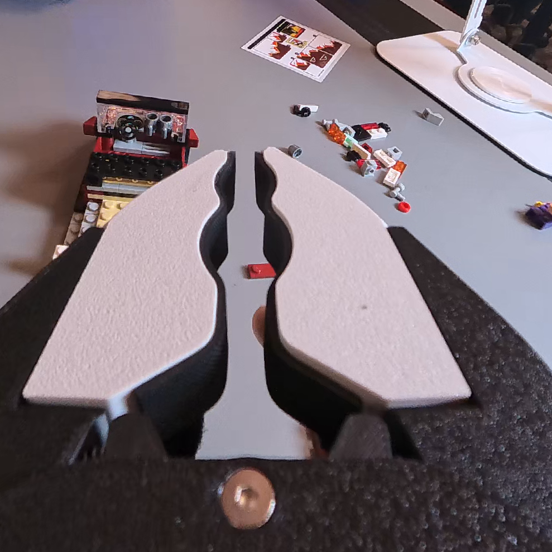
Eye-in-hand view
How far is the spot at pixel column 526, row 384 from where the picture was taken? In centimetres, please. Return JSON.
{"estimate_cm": 7.2}
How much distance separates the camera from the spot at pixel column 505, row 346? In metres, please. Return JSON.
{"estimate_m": 0.077}
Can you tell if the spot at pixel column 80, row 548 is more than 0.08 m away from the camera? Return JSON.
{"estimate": false}
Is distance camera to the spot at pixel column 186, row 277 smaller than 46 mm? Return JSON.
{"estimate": false}
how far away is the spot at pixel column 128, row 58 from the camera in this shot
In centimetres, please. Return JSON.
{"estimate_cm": 33.8}
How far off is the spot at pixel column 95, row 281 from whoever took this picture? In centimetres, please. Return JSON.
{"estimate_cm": 8.2}
